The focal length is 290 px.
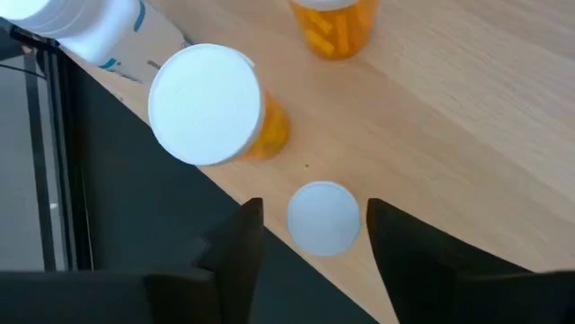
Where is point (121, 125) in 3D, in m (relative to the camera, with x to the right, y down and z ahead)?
(-0.210, -0.049, 0.361)

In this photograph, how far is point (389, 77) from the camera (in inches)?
6.16

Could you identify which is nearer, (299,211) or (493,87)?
(299,211)

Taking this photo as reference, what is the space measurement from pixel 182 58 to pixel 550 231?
0.606ft

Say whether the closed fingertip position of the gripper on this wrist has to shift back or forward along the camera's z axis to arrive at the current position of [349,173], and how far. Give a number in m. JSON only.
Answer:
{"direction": "forward", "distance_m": 0.051}

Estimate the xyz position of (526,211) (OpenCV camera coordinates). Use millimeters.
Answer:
(117, 23, 142)

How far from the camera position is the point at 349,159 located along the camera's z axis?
16.0 centimetres

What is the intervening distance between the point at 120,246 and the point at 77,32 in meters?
0.312

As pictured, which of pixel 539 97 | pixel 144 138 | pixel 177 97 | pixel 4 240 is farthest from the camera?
pixel 4 240

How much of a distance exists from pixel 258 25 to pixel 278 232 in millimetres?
122

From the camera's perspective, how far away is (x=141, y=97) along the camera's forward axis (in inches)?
7.40

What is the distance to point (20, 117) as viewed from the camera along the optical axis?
0.381m

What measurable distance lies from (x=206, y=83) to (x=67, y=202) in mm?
366

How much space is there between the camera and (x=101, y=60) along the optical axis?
130 mm

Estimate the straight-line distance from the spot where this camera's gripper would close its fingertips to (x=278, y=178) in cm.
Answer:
6.2

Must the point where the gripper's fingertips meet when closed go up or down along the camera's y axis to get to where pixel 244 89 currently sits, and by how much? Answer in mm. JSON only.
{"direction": "up", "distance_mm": 46}

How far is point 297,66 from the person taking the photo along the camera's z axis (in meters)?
0.167

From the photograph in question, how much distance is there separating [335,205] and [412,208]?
7.3 centimetres

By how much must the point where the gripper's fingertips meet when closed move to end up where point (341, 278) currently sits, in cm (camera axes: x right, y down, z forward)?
(1.9, 4.4, 5.1)

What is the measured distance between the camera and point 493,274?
56mm

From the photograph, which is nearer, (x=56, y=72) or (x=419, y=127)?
(x=419, y=127)

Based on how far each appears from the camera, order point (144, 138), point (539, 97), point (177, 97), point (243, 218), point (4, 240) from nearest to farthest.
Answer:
point (243, 218) < point (177, 97) < point (539, 97) < point (144, 138) < point (4, 240)

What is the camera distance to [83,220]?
370 mm

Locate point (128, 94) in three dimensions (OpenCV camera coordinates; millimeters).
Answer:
(-106, -47, 190)

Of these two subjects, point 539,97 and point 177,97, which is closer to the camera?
point 177,97

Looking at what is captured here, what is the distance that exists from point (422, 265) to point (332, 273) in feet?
0.325

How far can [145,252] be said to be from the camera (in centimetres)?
35.3
